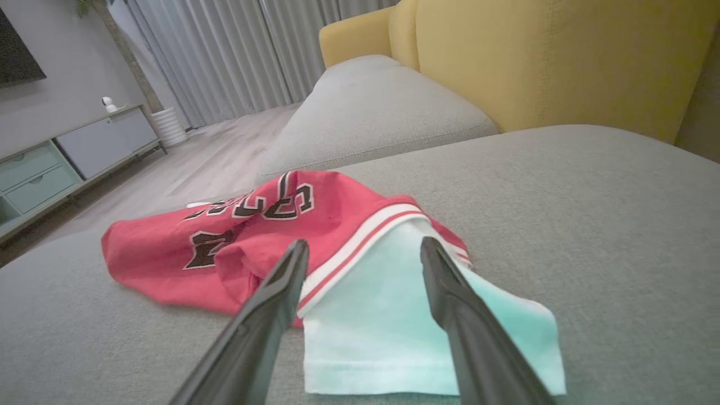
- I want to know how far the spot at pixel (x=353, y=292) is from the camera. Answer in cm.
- 17.0 cm
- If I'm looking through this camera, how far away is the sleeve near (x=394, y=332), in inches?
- 6.3 in
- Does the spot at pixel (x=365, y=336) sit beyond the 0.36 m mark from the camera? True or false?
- false
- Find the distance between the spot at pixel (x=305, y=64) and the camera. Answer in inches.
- 128.6 in
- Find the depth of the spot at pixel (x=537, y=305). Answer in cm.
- 13.3 cm
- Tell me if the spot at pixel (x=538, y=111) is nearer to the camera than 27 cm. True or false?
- false
